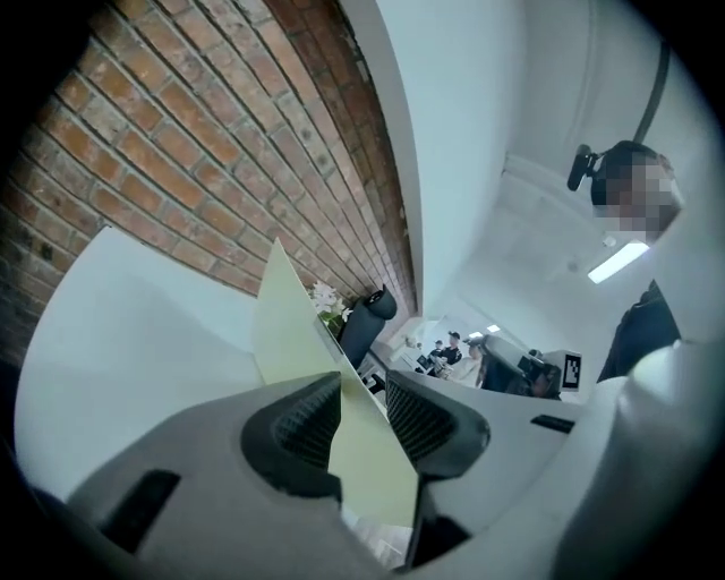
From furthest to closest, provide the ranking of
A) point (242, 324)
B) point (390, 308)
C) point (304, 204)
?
1. point (390, 308)
2. point (304, 204)
3. point (242, 324)

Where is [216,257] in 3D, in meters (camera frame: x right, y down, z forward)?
(-0.386, -0.078, 0.371)

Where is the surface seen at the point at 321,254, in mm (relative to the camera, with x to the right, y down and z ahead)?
(-157, -126, 637)

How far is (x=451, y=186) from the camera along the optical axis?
28.12 inches

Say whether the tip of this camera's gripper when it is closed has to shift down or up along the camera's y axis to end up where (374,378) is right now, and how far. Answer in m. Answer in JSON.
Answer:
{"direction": "down", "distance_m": 0.627}

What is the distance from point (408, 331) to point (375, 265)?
1985 millimetres

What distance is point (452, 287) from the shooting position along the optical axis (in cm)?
275.7

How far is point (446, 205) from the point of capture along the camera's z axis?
80.7 cm

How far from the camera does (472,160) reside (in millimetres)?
711

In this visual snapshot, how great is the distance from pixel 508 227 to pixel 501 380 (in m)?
2.935

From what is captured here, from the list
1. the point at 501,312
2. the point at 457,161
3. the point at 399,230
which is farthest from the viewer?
the point at 501,312

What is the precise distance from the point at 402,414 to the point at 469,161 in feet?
3.595

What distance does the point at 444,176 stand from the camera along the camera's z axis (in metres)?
0.621

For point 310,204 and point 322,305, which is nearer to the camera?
point 310,204

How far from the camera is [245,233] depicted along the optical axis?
0.397 meters

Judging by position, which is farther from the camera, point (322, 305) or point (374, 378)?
point (374, 378)

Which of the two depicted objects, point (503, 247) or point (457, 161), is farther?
point (503, 247)

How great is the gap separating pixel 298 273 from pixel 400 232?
0.618 meters

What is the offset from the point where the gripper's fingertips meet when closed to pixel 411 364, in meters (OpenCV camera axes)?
(0.920, 1.398, 2.883)

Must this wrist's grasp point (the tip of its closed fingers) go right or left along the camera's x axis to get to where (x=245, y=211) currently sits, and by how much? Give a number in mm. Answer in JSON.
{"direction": "left", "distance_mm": 304}

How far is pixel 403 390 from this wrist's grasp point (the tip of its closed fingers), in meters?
0.028

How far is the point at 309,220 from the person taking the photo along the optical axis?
51.6 cm

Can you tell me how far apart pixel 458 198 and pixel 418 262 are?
47.4 centimetres

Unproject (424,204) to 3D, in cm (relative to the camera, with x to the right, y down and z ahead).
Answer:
(25.8, -34.6, 65.2)

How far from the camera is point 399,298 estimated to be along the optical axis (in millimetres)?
1644

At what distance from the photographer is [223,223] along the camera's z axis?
341 mm

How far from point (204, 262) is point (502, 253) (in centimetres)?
376.4
